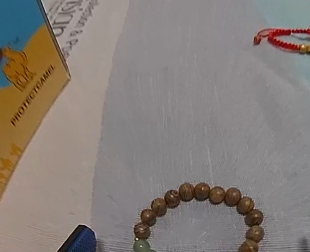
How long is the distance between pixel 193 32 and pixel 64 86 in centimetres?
12.3

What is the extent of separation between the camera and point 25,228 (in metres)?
0.14

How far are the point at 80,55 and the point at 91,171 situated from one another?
0.407 ft

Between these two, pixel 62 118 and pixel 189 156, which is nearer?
pixel 189 156

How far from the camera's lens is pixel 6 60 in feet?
0.48

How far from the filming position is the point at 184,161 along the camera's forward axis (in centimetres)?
15.3

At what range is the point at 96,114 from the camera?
185 millimetres

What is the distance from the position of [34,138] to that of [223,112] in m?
0.13

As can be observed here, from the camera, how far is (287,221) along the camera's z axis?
0.12 metres

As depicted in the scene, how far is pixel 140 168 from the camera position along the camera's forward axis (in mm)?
154

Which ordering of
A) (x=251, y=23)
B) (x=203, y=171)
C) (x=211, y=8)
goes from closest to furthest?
1. (x=203, y=171)
2. (x=251, y=23)
3. (x=211, y=8)

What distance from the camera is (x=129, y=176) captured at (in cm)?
15.1

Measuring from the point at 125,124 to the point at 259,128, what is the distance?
0.279ft

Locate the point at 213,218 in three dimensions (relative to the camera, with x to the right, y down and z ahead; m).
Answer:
(0.028, 0.046, 0.129)

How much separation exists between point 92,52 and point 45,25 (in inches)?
2.75

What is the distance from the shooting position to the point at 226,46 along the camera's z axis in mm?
218

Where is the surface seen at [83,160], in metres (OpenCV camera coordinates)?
(-0.044, 0.020, 0.163)

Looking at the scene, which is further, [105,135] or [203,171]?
[105,135]

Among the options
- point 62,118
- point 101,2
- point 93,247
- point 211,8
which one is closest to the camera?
point 93,247

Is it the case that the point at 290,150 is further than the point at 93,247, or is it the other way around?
the point at 290,150

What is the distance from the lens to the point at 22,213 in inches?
5.74

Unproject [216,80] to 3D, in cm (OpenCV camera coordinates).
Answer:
(4.3, -3.3, 19.1)

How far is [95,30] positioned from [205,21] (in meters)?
0.11
